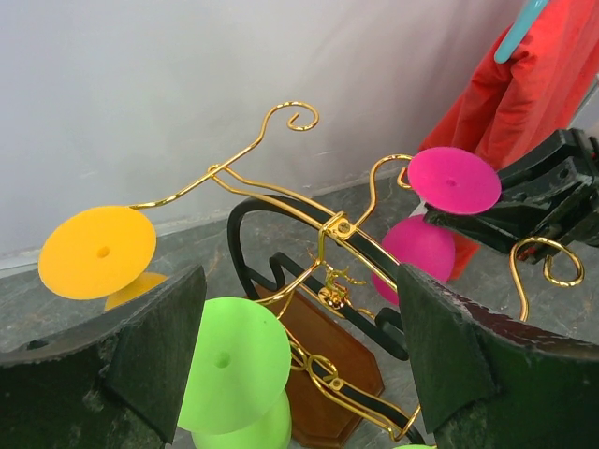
Operator: Should the hand be moved left or right to match up with the red cloth @ (515, 102)? Answer in a sentence.
Robot: In the photo, the red cloth @ (515, 102) is found to the right of the gripper.
Operator: What's the spacing between the jaw tips and the round pink disc @ (450, 177)? Round it. Answer in a sentence.
Robot: The round pink disc @ (450, 177) is located 0.20 m from the end effector's fingertips.
Operator: Camera-to-red cloth @ (515, 102) range? Round it. Answer in a sentence.
Robot: The camera is separated from the red cloth @ (515, 102) by 0.31 m.
